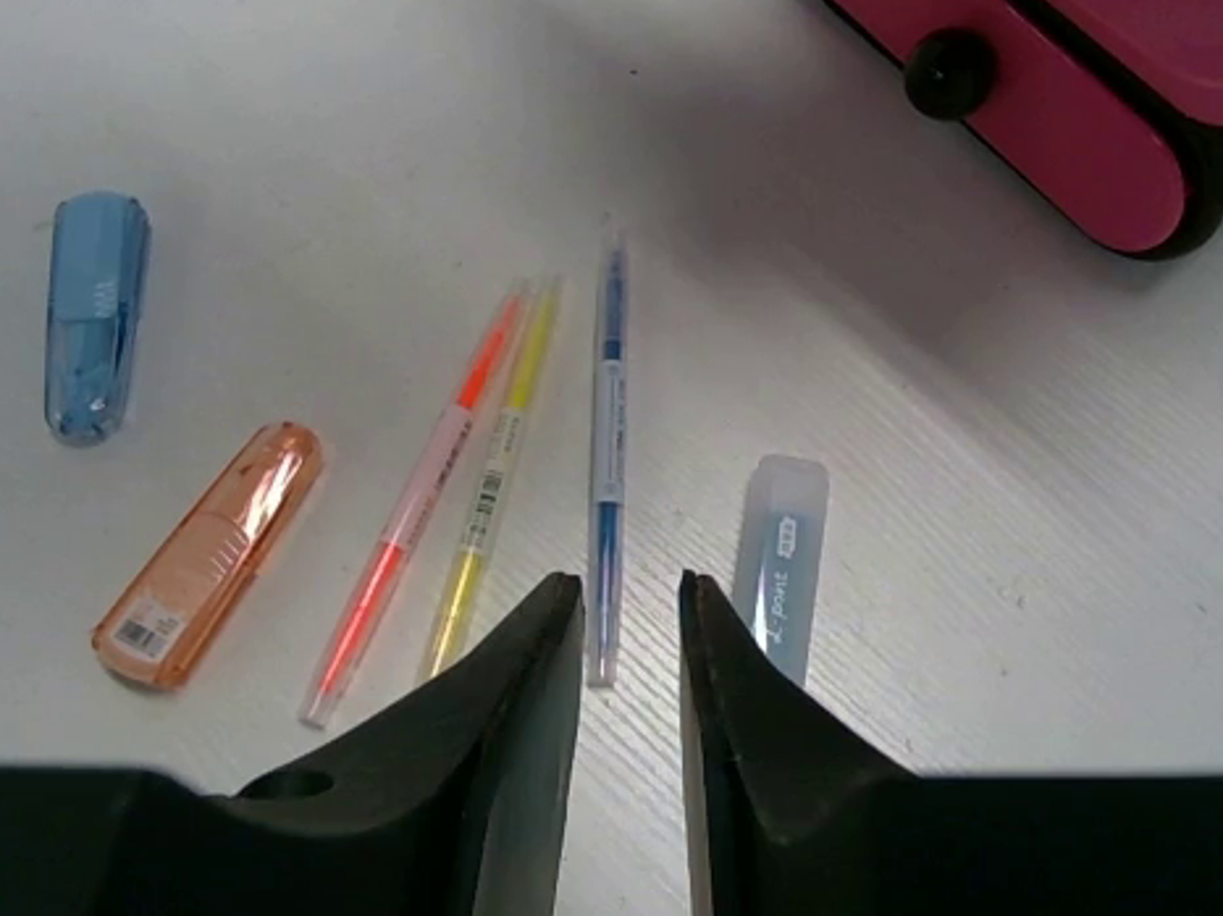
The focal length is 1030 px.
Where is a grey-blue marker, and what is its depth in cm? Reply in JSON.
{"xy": [783, 562], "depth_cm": 31.2}
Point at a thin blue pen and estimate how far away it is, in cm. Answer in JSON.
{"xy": [610, 431], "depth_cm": 32.1}
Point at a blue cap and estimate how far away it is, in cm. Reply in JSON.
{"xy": [95, 313], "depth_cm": 31.6}
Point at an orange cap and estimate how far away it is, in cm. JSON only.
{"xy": [211, 552], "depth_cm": 29.0}
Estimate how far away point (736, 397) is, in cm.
33.4
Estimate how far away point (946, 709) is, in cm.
30.0
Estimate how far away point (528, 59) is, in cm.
38.3
